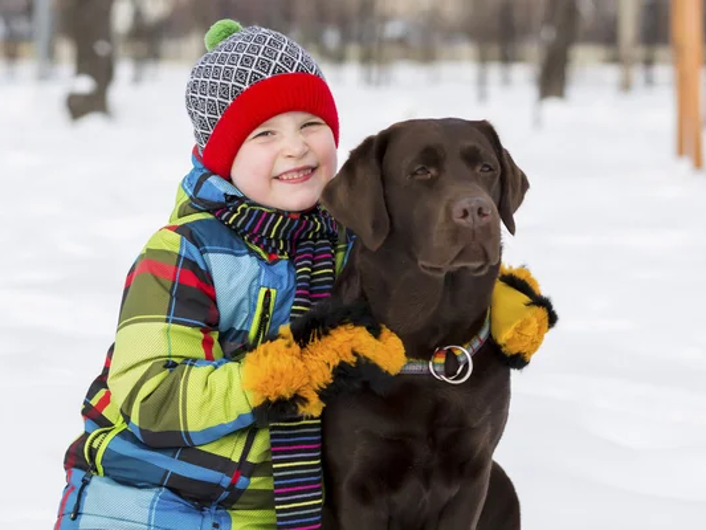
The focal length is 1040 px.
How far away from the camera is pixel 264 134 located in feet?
8.25

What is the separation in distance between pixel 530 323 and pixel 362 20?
19.9 metres

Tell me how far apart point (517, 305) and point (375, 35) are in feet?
64.0

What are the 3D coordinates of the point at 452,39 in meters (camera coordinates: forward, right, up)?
(23.03, 2.21, 5.03)

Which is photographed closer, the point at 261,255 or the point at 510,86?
the point at 261,255

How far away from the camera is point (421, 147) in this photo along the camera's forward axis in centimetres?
226

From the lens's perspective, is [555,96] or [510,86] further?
[510,86]

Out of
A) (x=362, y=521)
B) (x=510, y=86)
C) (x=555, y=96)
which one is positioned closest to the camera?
(x=362, y=521)

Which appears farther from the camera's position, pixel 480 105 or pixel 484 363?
pixel 480 105

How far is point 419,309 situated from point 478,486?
16.4 inches

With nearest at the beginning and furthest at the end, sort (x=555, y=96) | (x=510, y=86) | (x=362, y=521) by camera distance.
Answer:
(x=362, y=521), (x=555, y=96), (x=510, y=86)

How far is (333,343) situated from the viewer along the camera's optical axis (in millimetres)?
2181

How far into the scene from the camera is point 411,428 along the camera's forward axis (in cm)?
222

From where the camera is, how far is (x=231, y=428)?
227 centimetres

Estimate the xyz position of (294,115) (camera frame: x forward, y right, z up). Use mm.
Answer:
(2524, -142, 363)

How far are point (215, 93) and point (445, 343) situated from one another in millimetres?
813

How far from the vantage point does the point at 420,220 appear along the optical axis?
7.25 feet

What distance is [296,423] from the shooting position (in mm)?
2289

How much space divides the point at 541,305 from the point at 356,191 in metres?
0.54

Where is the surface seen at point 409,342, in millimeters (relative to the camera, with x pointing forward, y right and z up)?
(2322, 128, -174)

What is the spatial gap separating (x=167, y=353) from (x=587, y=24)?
2235 centimetres

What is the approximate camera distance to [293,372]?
2159mm

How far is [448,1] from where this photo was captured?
21.9 m
